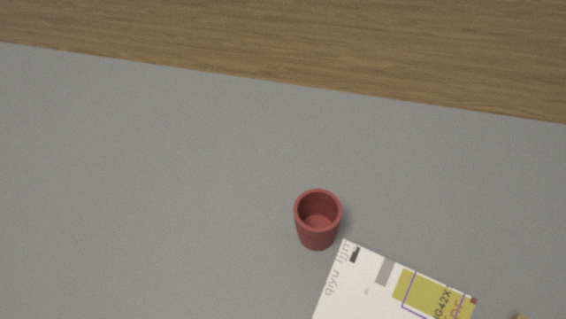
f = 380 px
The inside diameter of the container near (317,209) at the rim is 1.4 inches.
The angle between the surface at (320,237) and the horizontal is 88 degrees.
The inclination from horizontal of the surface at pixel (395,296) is 35 degrees.
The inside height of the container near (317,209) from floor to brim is 1.6 inches.
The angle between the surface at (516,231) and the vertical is 90 degrees.
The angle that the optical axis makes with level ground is 54 degrees.
